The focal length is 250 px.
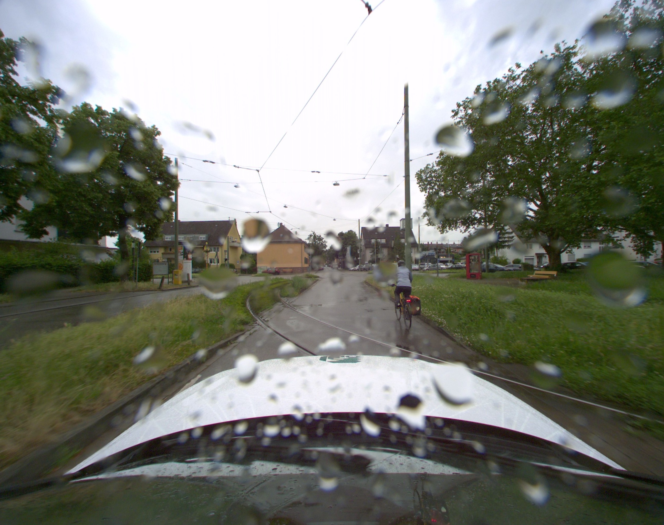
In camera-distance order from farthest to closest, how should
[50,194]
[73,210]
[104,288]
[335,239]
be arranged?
[335,239] > [104,288] > [73,210] > [50,194]

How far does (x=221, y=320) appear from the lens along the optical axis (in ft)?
19.9

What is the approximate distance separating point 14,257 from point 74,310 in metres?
11.7

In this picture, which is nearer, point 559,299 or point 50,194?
point 559,299

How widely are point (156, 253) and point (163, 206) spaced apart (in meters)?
51.4

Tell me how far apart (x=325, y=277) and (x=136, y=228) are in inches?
741

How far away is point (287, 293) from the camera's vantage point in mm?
12738

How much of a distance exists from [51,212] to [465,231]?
31.7 m

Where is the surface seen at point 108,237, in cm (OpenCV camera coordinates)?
(-1780, -184, 1936)

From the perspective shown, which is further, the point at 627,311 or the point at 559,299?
the point at 559,299

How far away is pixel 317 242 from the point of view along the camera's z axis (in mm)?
79989

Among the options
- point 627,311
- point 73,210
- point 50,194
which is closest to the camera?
point 627,311

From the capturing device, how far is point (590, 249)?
193 ft

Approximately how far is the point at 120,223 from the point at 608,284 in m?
29.8

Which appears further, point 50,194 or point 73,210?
point 73,210

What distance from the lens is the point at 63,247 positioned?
20278mm

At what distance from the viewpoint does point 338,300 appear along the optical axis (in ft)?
36.4

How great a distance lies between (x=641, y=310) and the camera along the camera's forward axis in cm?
467

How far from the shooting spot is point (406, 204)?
13587 millimetres

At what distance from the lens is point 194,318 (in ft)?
18.6

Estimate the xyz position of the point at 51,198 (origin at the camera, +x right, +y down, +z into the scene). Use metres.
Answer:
(-12.61, -2.71, 10.97)

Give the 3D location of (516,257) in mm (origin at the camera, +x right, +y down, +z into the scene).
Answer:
(44335, -778, 61358)

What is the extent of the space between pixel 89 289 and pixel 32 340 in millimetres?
16761
